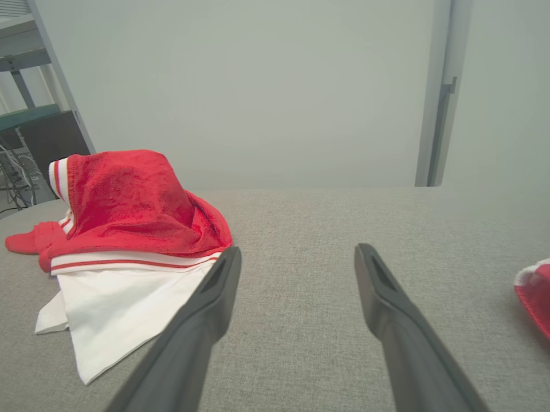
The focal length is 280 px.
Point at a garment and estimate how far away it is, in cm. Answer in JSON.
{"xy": [137, 241], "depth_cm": 26.9}
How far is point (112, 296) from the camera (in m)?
0.242
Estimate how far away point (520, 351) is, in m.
0.191
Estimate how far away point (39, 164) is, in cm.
104.9
